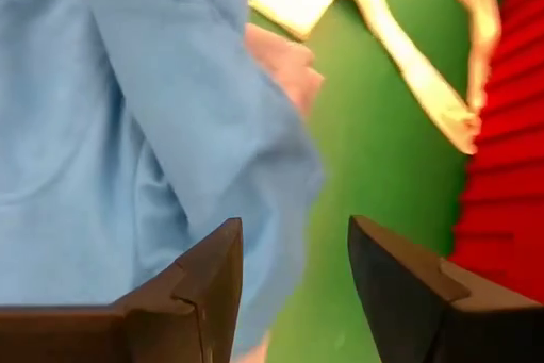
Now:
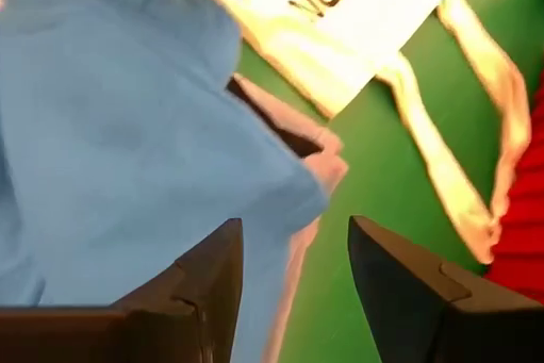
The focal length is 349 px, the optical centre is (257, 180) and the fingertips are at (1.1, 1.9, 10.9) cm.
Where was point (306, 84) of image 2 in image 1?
[269, 8]
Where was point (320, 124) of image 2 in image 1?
[293, 44]
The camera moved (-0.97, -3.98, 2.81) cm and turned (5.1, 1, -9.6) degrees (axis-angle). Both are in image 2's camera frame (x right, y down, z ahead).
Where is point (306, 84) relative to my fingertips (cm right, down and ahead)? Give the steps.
Match in image 1: (269, 8)
Lens distortion: small
Without the rotation = (269, 8) rotated by (-5.1, -1, 9.6) degrees = (287, 49)
Disparity in y = 49 - 84 = -35 px
Pixels from centre = 49 - 180 = -131 px
Depth = (focal length * move down - pixels from centre * move ahead) / disparity = (349 * (-3.98) - (-131) * 2.81) / (-35) = (-1389.02 - (-368.11)) / (-35) = -1020.91 / (-35) = 29.2 cm
Right of the camera = (x - centre x) * depth / focal length = (306 - 257) * 29.2 / 349 = 4.1 cm
Down from the camera = (y - centre y) * depth / focal length = (84 - 180) * 29.2 / 349 = -8.0 cm
From the fingertips = (right, down, depth) - fingertips = (4.1, -8.0, 29.2) - (1.1, 1.9, 10.9) = (3.0, -9.9, 18.3) cm
Between the fingers? no
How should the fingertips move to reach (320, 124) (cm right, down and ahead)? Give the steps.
Match in image 1: (293, 44)
Lens distortion: small
Without the rotation = (293, 44) rotated by (-5.1, -1, 9.6) degrees = (305, 86)
Disparity in y = 86 - 124 = -38 px
Pixels from centre = 86 - 180 = -94 px
Depth = (focal length * move down - pixels from centre * move ahead) / disparity = (349 * (-3.98) - (-94) * 2.81) / (-38) = (-1389.02 - (-264.14)) / (-38) = -1124.88 / (-38) = 29.6 cm
Right of the camera = (x - centre x) * depth / focal length = (320 - 257) * 29.6 / 349 = 5.3 cm
Down from the camera = (y - centre y) * depth / focal length = (124 - 180) * 29.6 / 349 = -4.7 cm
From the fingertips = (right, down, depth) - fingertips = (5.3, -4.7, 29.6) - (1.1, 1.9, 10.9) = (4.2, -6.6, 18.7) cm
Between the fingers? no
